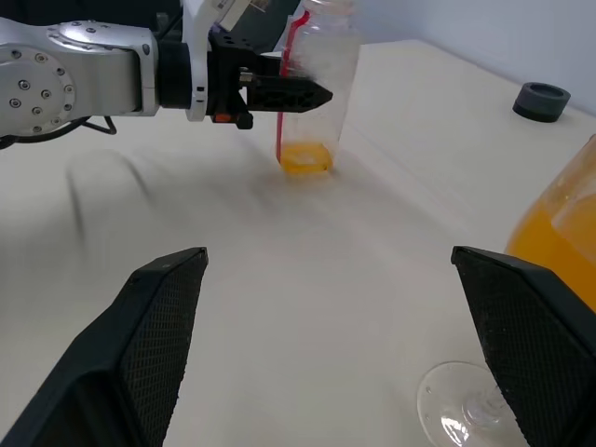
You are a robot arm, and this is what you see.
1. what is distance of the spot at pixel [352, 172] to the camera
38.8 centimeters
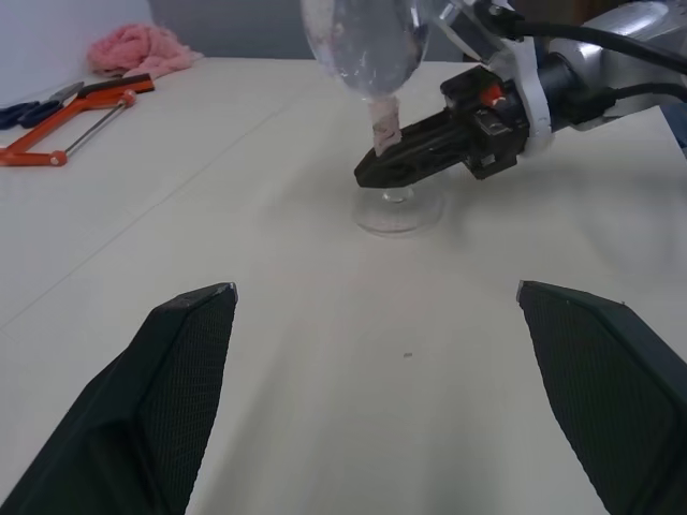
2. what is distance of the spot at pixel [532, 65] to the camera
23.7 centimeters
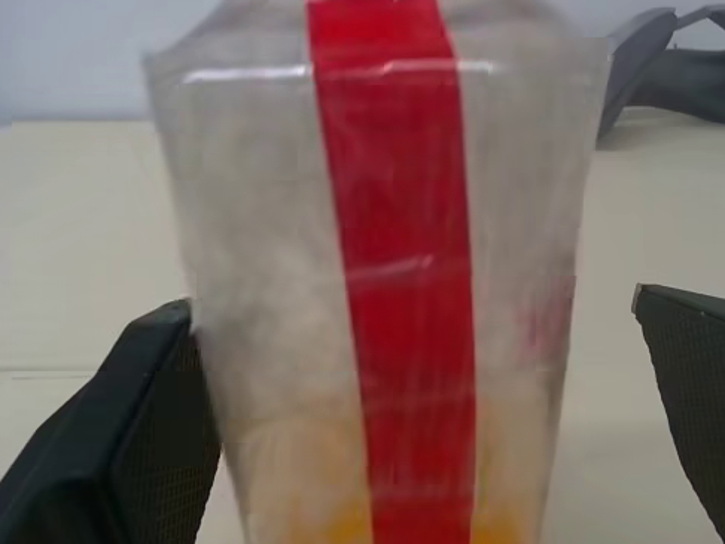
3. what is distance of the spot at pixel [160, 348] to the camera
7.2 centimeters
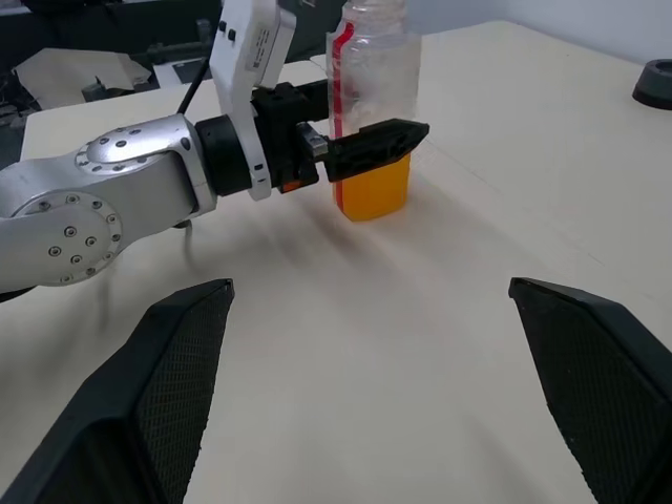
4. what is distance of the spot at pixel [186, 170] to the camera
24.4 centimeters
